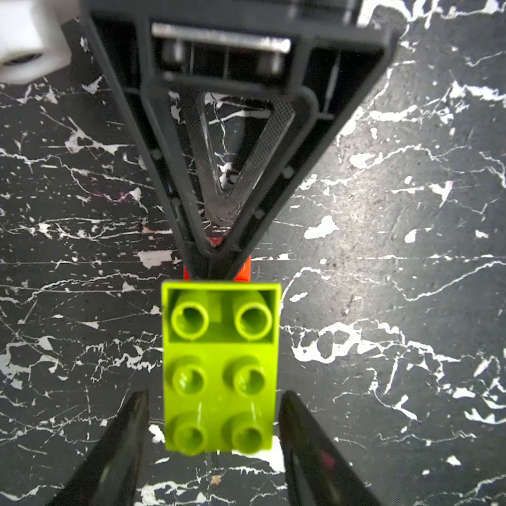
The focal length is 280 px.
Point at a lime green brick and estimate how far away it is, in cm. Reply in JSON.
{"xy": [221, 317], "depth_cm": 7.8}
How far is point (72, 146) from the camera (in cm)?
16.0
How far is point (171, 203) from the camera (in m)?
0.087
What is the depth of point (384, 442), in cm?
19.3
